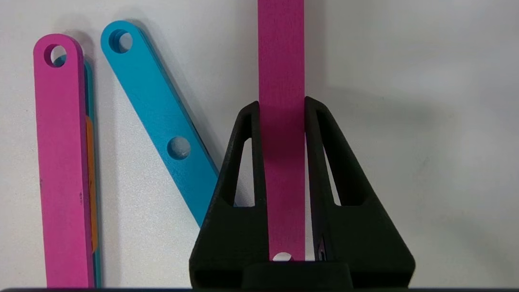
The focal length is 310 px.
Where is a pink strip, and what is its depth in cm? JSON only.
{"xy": [280, 1], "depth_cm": 11.8}
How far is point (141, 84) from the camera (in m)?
0.129
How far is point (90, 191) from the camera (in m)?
0.137
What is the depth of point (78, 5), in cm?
13.5
